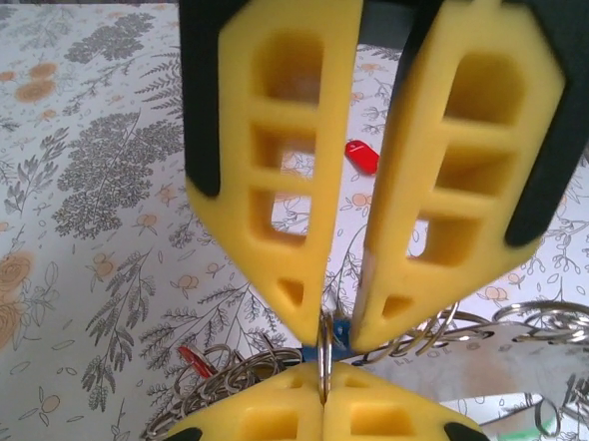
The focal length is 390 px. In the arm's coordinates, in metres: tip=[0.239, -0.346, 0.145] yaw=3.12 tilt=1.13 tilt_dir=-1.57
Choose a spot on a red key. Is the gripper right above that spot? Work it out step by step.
Red key: at (363, 157)
Going straight down, the gripper lands at: (322, 382)
Error right in the picture ≈ 0.033 m
Error up in the picture ≈ 0.227 m
Picture right, in the arm's axes = (cos(yaw), sin(yaw)) = (cos(3.12), sin(3.12)) = (-1.000, 0.022)
Picture up, in the arm's axes = (-sin(yaw), cos(yaw)) = (-0.022, -1.000)
Move = error right × picture right + error up × picture up = 0.033 × (-1.000, 0.022) + 0.227 × (-0.022, -1.000) = (-0.038, -0.226) m
Goal = tip + move = (0.239, -0.346) + (-0.038, -0.226) = (0.201, -0.572) m
Length of the move = √((-0.038)² + (-0.226)²) = 0.229 m
Lined up (within 0.02 m)? 0.229 ≥ 0.02, so no
